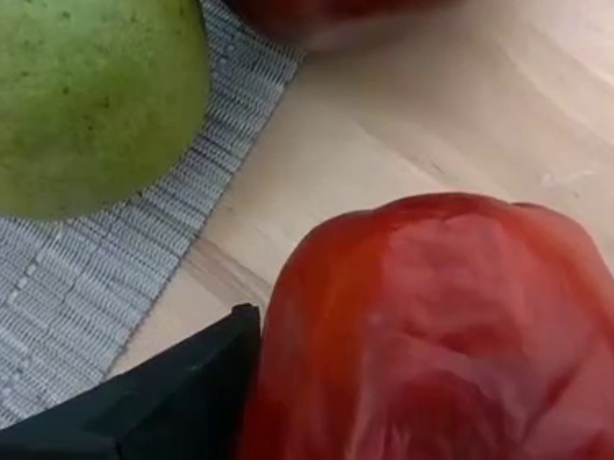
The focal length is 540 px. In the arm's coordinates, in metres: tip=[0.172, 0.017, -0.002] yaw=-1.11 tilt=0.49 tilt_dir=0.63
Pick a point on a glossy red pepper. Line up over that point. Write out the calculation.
Glossy red pepper: pixel (454, 365)
Spot straight below the gripper: (434, 323)
Gap right in the image: about 0.002 m
Gap up in the image: about -0.003 m
Image right, in the arm's axes = (cos(yaw), sin(yaw)) = (cos(-1.11), sin(-1.11)) = (0.445, -0.896)
Image up, in the arm's axes = (-sin(yaw), cos(yaw)) = (0.896, 0.445)
Move = gap right * image right + gap up * image up = 0.002 * (0.445, -0.896) + (-0.003) * (0.896, 0.445) = (-0.002, -0.003) m
Goal = tip + move = (0.172, 0.017) + (-0.002, -0.003) = (0.170, 0.014) m
Length of the move = sqrt((-0.002)^2 + (-0.003)^2) = 0.004 m
Already lined up (within 0.02 m)? 0.004 < 0.02, so yes
